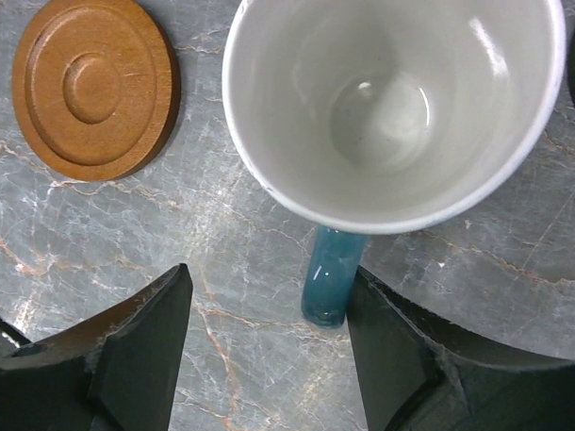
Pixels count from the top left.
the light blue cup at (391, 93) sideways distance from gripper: Right: 2.3 inches.
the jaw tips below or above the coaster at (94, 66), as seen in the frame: Below.
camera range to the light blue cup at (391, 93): 7.6 inches.
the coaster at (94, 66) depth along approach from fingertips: 5.6 inches.
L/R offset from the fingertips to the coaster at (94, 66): Left: 4.0 inches.
